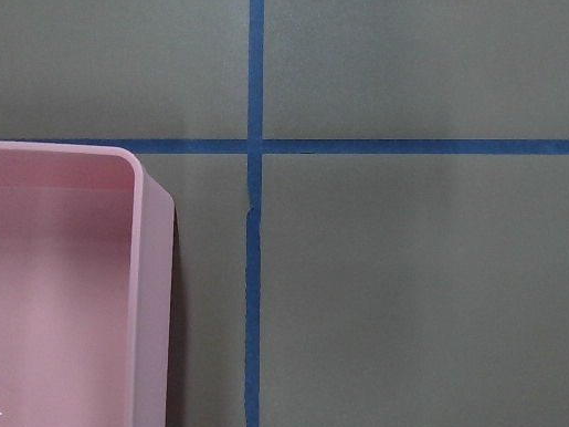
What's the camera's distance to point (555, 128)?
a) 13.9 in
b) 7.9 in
a
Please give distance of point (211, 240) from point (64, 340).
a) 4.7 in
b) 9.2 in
a
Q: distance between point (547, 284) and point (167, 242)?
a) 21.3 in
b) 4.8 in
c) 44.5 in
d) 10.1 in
d
